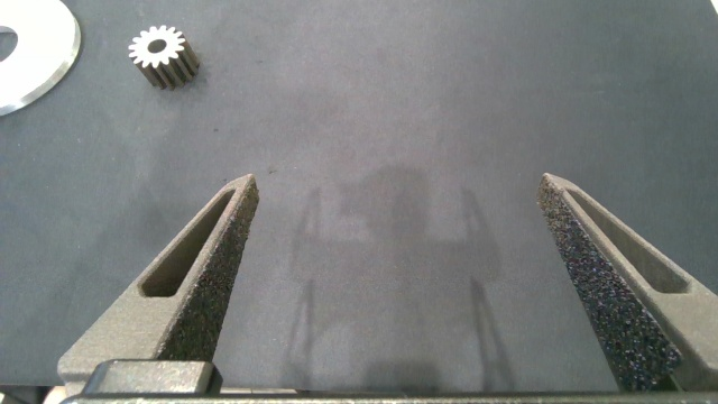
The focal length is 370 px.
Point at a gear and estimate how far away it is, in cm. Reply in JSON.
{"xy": [163, 56], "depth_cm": 27.1}
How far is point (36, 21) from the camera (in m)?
0.310
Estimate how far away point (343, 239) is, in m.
0.238
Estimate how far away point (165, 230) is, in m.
0.244
